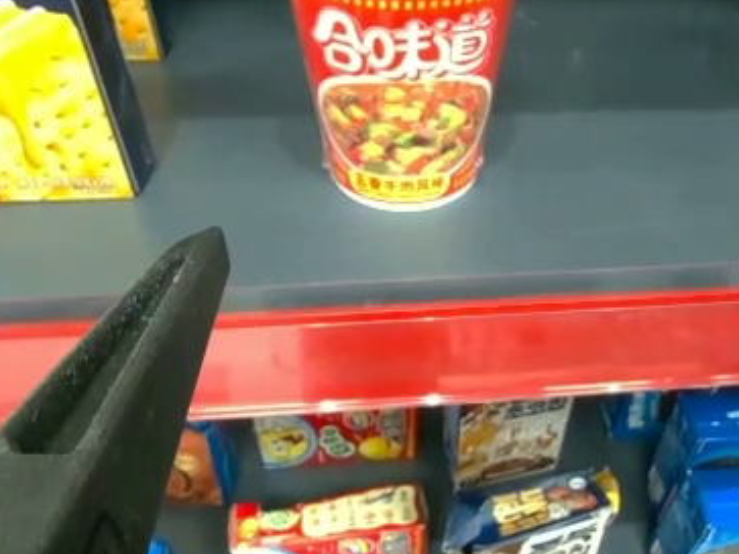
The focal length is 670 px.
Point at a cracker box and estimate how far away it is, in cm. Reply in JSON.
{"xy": [349, 536], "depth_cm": 50.2}
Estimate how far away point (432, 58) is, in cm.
22.6
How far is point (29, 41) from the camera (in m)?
0.228
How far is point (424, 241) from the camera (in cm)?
25.9
